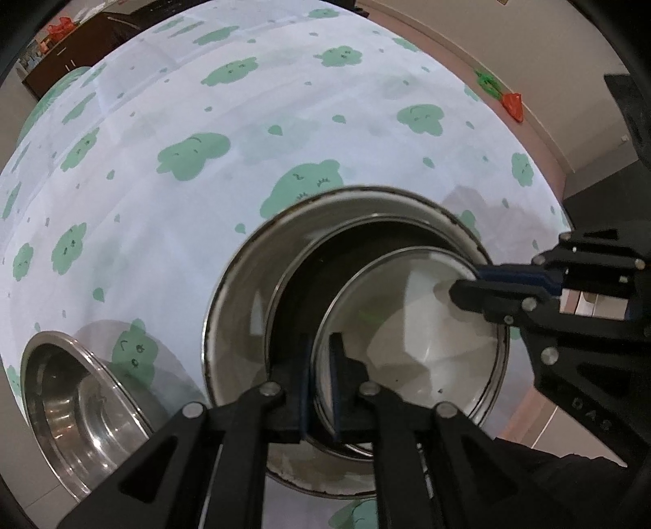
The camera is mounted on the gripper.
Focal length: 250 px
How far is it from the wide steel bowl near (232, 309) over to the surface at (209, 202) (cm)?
10.6 cm
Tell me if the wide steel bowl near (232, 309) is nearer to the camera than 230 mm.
yes
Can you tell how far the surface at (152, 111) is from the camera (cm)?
17.6 cm
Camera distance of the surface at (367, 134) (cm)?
19.4 cm
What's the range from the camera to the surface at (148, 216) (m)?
0.162 m
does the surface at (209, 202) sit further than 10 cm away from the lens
yes
